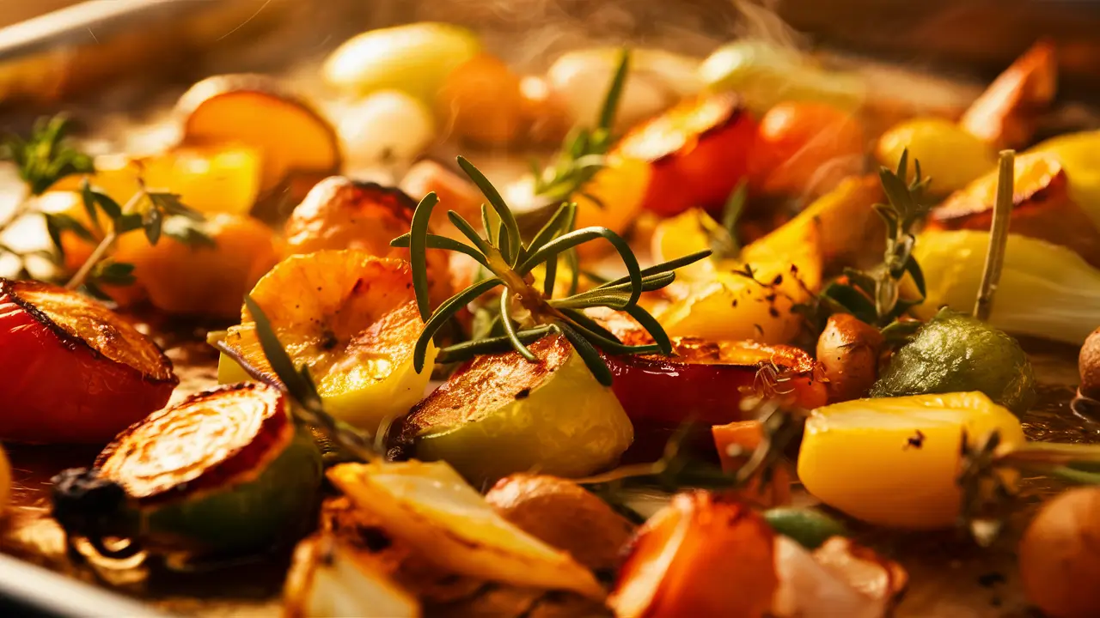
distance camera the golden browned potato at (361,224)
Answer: 35.5 cm
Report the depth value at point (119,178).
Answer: 41.4 cm
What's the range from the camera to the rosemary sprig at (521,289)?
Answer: 30.2 cm
